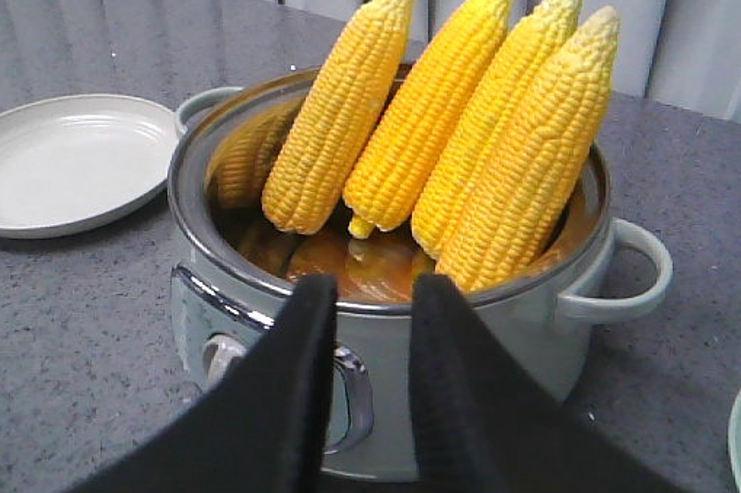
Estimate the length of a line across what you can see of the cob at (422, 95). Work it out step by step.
Real size ≈ 4.0 cm
Endpoints: (402, 85), (459, 115)
Apparent size = √((459 − 402)² + (115 − 85)²) = 64 px
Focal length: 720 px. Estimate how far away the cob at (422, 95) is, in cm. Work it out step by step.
Distance = focal length × real size / apparent size = 720 × 4.0 / 64 = 45.0 cm
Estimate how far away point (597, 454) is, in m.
0.069
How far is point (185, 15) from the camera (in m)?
0.932
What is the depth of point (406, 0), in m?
0.445
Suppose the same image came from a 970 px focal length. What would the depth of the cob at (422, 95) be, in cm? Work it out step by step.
Distance = focal length × real size / apparent size = 970 × 4.0 / 64 = 60.6 cm
